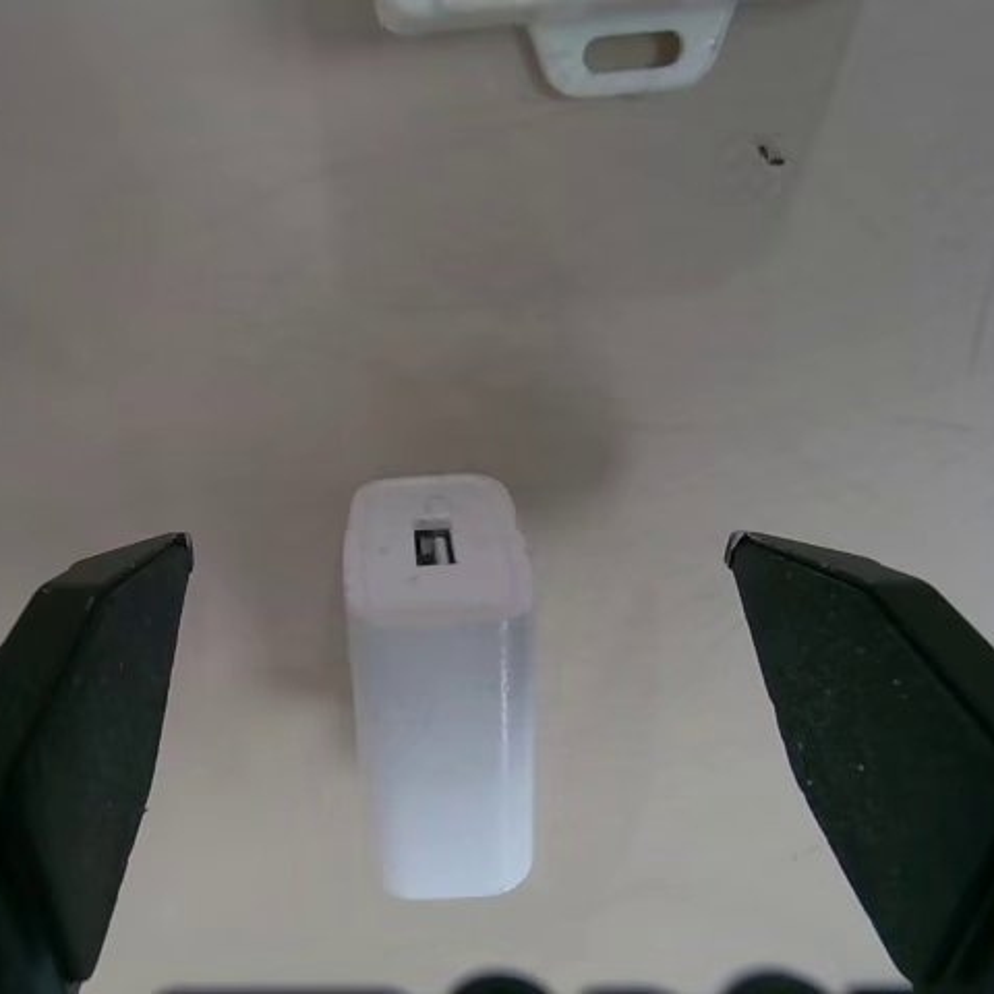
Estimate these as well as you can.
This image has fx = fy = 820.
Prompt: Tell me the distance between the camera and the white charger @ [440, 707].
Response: It's 0.097 m away.

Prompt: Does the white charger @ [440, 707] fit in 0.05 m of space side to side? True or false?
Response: true

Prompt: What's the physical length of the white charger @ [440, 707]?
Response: It comes to about 0.057 m.

